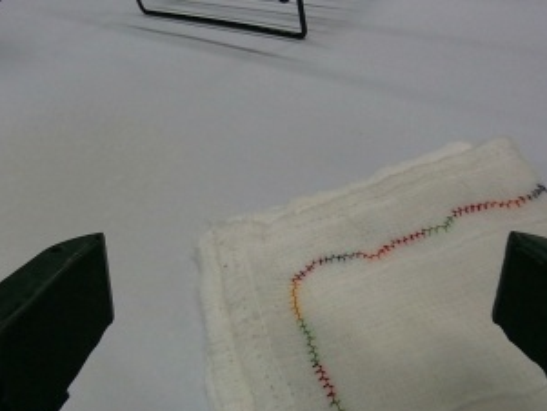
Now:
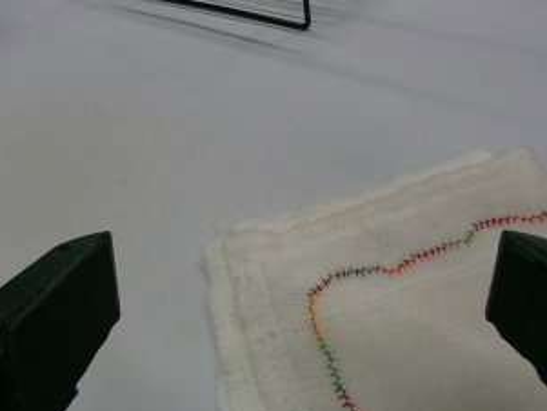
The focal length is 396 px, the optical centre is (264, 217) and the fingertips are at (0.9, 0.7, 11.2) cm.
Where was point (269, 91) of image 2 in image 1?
[265, 96]
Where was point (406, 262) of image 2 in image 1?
[386, 248]
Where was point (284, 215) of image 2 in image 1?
[273, 208]
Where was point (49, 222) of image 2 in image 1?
[58, 223]
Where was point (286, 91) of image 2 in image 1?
[281, 96]
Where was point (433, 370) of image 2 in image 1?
[406, 345]
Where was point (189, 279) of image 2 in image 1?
[184, 269]
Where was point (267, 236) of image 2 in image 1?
[255, 226]
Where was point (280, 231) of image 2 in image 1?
[268, 222]
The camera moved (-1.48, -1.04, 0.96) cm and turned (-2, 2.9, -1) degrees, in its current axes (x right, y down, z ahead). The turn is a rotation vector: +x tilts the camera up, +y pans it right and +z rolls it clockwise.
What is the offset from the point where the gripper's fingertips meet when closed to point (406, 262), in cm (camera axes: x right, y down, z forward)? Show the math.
Match in image 1: (386, 248)
Lens distortion: small
Without the rotation = (386, 248) rotated by (2, -2.9, 1) degrees = (364, 236)
Disparity in x = 364 - 406 = -42 px
Pixels from centre = 364 - 264 = 100 px
Depth = (focal length · move right - pixels from centre · move ahead) / disparity = (396 · (-1.48) - 100 · 0.96) / (-42) = (-586.08 - 96) / (-42) = -682.08 / (-42) = 16.2 cm
Right of the camera = (x - centre x) · depth / focal length = (406 - 264) · 16.2 / 396 = 5.8 cm
Down from the camera = (y - centre y) · depth / focal length = (262 - 217) · 16.2 / 396 = 1.8 cm
From the fingertips = (right, down, depth) - fingertips = (5.8, 1.8, 16.2) - (0.9, 0.7, 11.2) = (4.9, 1.1, 5.0) cm
Would closing now pinch that exact spot? no
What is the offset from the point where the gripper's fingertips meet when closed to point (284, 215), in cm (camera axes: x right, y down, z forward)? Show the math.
Match in image 1: (273, 208)
Lens distortion: small
Without the rotation = (273, 208) rotated by (2, -2.9, 1) degrees = (253, 194)
Disparity in x = 253 - 284 = -31 px
Pixels from centre = 253 - 264 = -11 px
Depth = (focal length · move right - pixels from centre · move ahead) / disparity = (396 · (-1.48) - (-11) · 0.96) / (-31) = (-586.08 - (-10.56)) / (-31) = -575.52 / (-31) = 18.6 cm
Right of the camera = (x - centre x) · depth / focal length = (284 - 264) · 18.6 / 396 = 0.9 cm
Down from the camera = (y - centre y) · depth / focal length = (215 - 217) · 18.6 / 396 = -0.1 cm
From the fingertips = (right, down, depth) - fingertips = (0.9, -0.1, 18.6) - (0.9, 0.7, 11.2) = (0.0, -0.8, 7.4) cm
Would closing now pinch that exact spot? no
